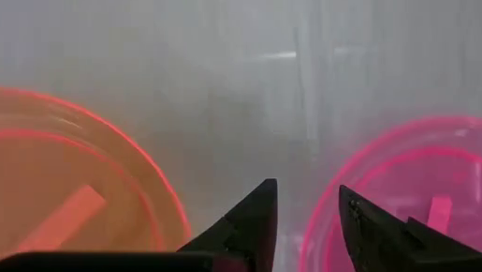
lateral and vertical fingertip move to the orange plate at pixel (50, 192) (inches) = 4.7 to the left, 0.8 down
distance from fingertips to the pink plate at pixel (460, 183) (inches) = 4.5
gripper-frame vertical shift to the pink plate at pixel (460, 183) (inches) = 1.2 down
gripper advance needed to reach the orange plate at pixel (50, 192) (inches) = 1.3
